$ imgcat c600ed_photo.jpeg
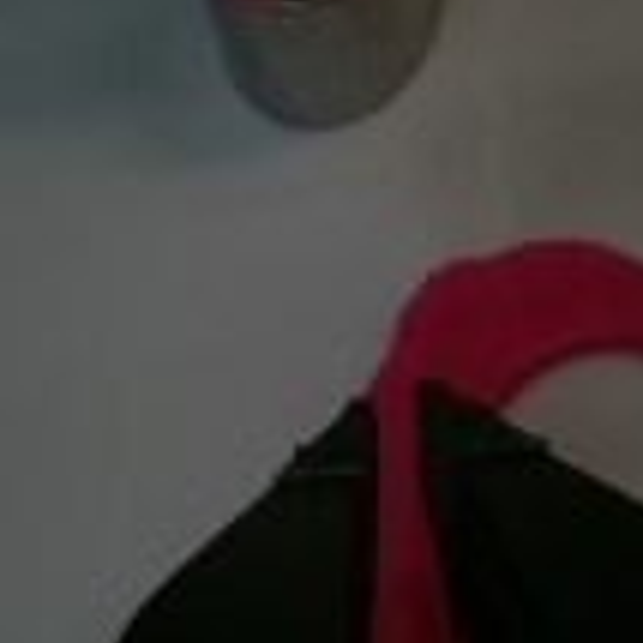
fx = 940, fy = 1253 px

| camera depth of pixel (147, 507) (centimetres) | 20.3 |
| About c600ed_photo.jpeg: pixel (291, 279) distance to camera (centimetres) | 21.4 |
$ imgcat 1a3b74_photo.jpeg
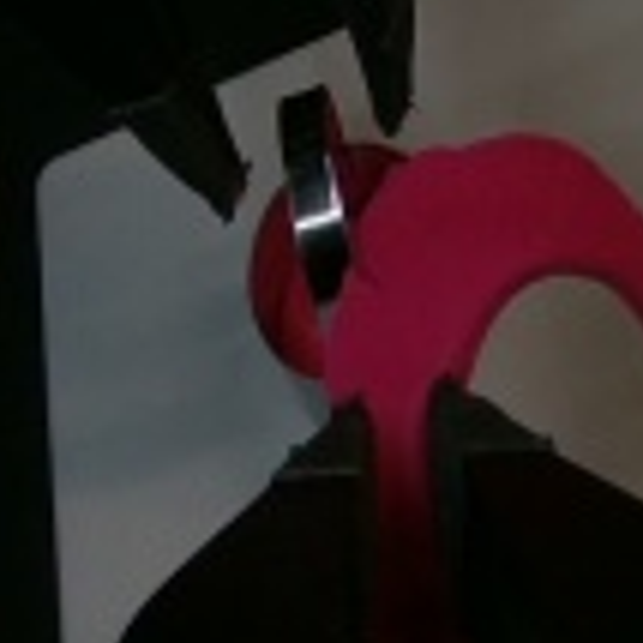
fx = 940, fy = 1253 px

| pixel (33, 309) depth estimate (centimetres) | 33.7 |
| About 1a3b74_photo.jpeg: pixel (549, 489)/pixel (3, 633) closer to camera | pixel (549, 489) |
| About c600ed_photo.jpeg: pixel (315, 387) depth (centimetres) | 20.4 |
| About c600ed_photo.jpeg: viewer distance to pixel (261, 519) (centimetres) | 10.3 |
